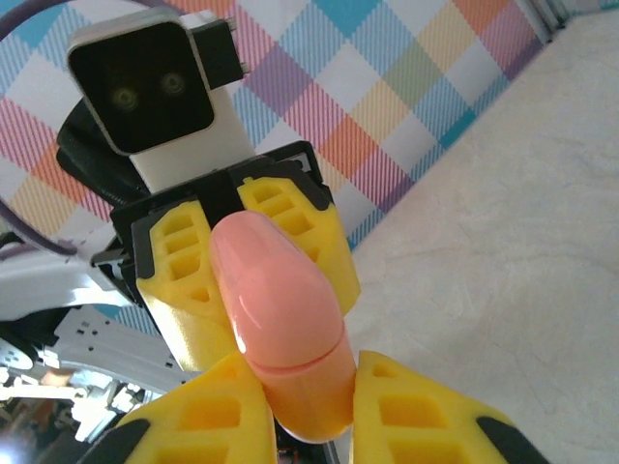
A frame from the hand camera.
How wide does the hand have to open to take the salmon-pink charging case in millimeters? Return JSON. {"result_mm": 21}
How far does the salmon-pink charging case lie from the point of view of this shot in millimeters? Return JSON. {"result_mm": 72}
